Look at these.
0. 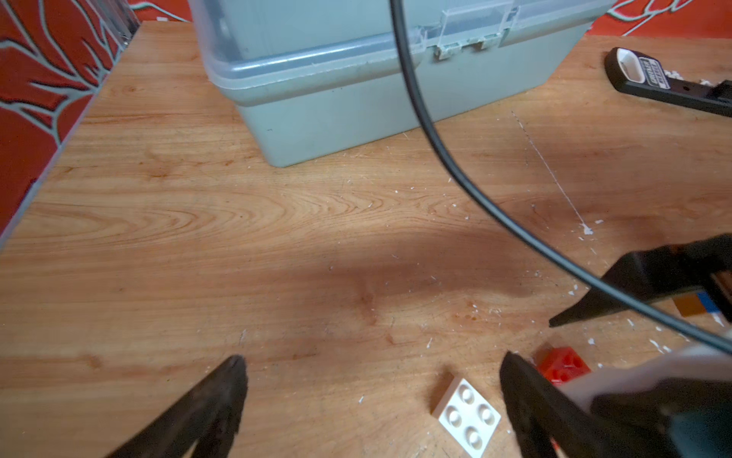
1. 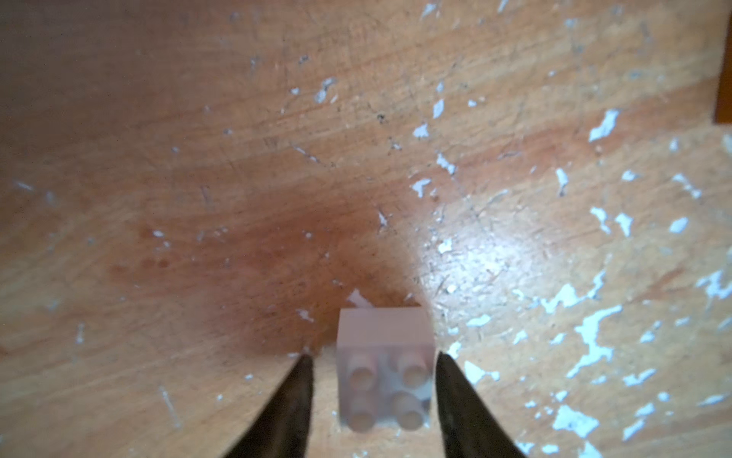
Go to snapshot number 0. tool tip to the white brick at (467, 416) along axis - 3.8 cm
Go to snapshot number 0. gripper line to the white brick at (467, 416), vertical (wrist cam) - down 10.2 cm
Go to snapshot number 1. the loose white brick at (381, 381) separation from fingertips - 1.2 cm
